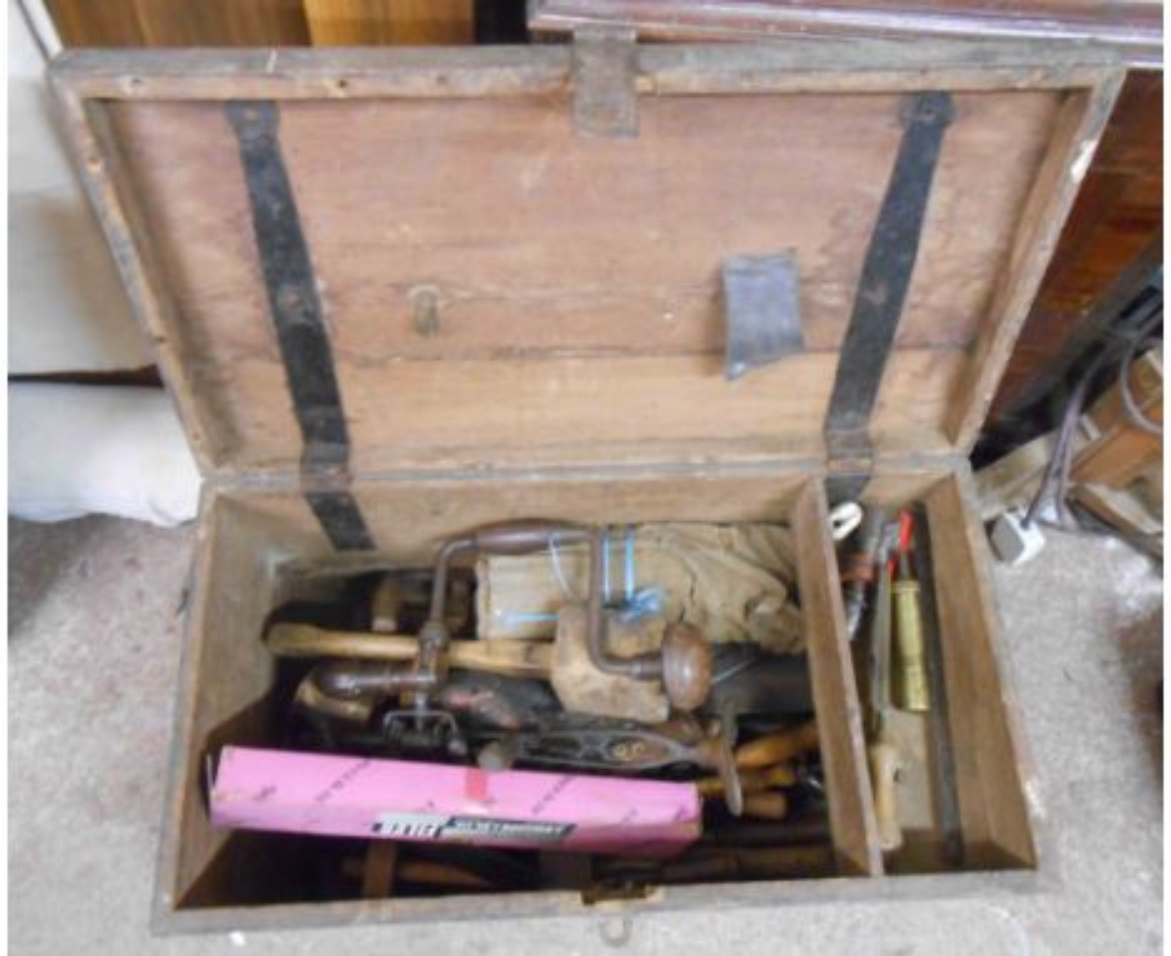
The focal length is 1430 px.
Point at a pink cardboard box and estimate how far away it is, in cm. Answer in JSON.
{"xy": [451, 802], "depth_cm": 128.8}
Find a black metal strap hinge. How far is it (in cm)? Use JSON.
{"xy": [299, 321], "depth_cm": 120.8}
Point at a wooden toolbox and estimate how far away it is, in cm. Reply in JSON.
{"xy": [584, 351], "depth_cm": 126.2}
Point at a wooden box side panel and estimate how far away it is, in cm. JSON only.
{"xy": [218, 676], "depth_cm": 132.3}
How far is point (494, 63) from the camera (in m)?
1.028
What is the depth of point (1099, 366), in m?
1.604
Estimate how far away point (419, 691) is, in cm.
138.2
